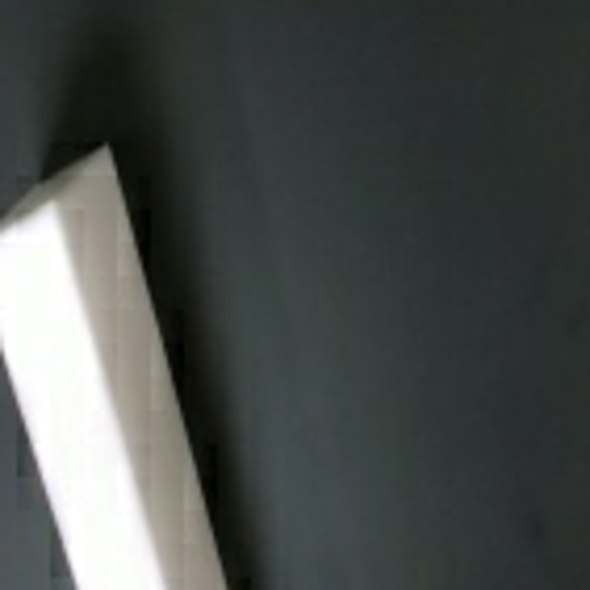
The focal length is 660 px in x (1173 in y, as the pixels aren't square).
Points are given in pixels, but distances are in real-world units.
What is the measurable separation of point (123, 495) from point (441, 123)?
0.296ft

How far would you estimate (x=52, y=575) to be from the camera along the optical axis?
199 millimetres

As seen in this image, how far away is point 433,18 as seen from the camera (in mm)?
156

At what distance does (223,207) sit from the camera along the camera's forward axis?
17.2cm

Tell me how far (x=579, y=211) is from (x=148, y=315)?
111 mm

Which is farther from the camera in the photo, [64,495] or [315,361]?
[315,361]

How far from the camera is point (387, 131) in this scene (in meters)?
0.163

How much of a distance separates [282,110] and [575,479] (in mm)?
97

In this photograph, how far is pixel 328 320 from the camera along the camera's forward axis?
0.572 feet

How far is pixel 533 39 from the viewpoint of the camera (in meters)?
0.155

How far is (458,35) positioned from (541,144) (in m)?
0.026

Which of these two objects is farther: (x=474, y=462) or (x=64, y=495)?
(x=474, y=462)

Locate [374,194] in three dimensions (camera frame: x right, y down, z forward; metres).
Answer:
(0.020, -0.014, 0.166)

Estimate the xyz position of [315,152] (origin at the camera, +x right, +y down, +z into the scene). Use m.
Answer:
(0.005, -0.020, 0.166)

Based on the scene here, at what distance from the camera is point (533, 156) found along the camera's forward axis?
160 millimetres

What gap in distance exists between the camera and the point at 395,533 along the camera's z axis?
7.25 inches

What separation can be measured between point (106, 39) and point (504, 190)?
10.0 centimetres

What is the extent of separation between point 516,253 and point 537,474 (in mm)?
37

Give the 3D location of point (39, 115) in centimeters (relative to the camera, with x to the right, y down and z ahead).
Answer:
(-6.3, -2.5, 17.3)

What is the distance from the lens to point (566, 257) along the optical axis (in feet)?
0.536
